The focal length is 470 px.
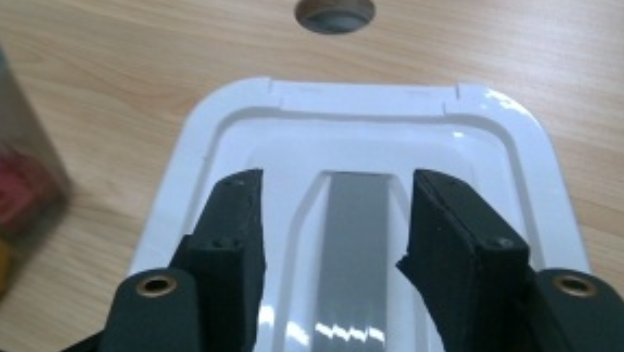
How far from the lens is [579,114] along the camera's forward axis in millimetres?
234

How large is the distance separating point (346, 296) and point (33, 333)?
122mm

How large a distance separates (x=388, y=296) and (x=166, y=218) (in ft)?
0.314

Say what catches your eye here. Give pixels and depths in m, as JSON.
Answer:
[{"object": "grey handle strip", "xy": [355, 246], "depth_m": 0.194}]

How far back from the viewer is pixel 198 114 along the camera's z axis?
0.754 feet

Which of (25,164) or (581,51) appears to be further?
(581,51)

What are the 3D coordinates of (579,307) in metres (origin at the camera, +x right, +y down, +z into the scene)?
(0.036, 0.018, 0.064)

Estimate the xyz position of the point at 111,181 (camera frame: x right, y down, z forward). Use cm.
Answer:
(-9.5, 0.3, 22.1)

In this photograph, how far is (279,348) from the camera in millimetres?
171

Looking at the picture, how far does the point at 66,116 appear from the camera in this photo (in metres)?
0.247

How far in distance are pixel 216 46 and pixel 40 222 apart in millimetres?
137

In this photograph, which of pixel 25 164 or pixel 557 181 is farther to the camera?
pixel 557 181

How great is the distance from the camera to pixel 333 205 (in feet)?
0.678

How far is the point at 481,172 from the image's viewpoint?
0.215 m

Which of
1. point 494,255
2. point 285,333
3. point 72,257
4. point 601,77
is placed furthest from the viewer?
point 601,77

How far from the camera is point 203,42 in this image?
0.280 meters

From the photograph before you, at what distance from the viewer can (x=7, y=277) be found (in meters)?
0.192

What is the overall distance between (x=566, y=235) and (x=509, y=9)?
0.509 feet
